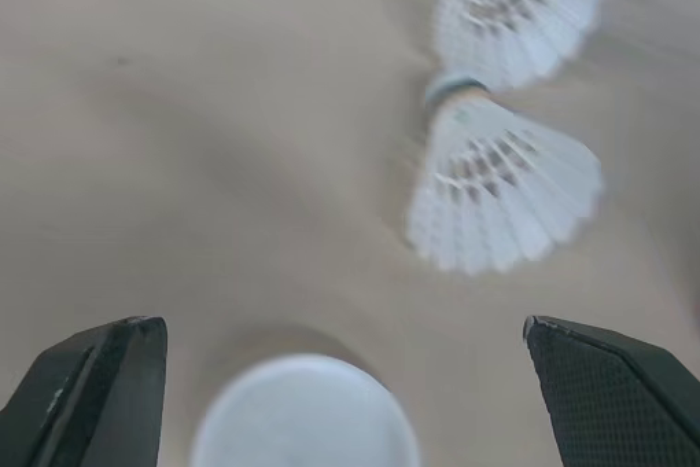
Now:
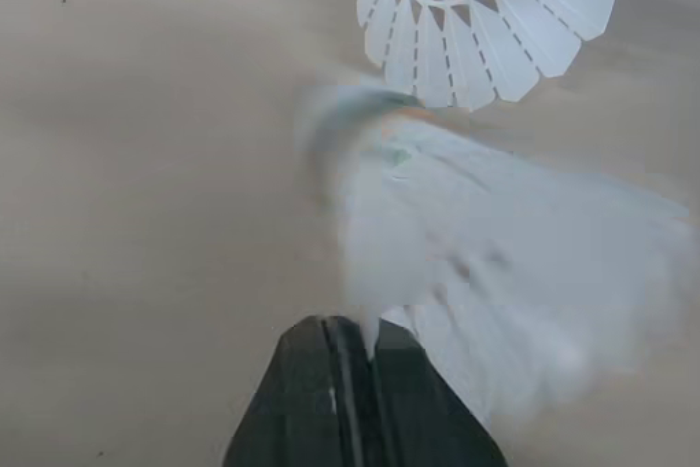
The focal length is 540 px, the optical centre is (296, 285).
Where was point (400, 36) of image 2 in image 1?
[450, 40]
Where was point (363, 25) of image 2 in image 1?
[426, 28]
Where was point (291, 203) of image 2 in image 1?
[377, 132]
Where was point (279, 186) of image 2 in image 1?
[370, 121]
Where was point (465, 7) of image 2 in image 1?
[494, 28]
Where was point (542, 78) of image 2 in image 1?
[535, 79]
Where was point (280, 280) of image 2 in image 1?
[371, 172]
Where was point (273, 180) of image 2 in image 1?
[367, 117]
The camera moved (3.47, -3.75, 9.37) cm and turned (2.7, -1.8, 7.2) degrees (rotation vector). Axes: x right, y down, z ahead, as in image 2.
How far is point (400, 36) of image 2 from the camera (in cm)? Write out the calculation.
In image 1: (450, 40)
Lens distortion: small
Corrected for the turn = (450, 40) rotated by (-2.7, 1.8, -7.2) degrees = (435, 50)
Shift in x = 435 - 400 = 35 px
Pixels from centre = 435 - 296 = 139 px
Depth = (focal length * move right - pixels from centre * move ahead) / shift = (540 * 3.47 - 139 * 9.37) / 35 = (1873.8 - 1302.43) / 35 = 571.37 / 35 = 16.3 cm
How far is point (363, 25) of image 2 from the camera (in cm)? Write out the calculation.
In image 1: (426, 28)
Lens distortion: small
Corrected for the turn = (426, 28) rotated by (-2.7, 1.8, -7.2) degrees = (410, 42)
Shift in x = 410 - 363 = 47 px
Pixels from centre = 410 - 296 = 114 px
Depth = (focal length * move right - pixels from centre * move ahead) / shift = (540 * 3.47 - 114 * 9.37) / 47 = (1873.8 - 1068.18) / 47 = 805.62 / 47 = 17.1 cm
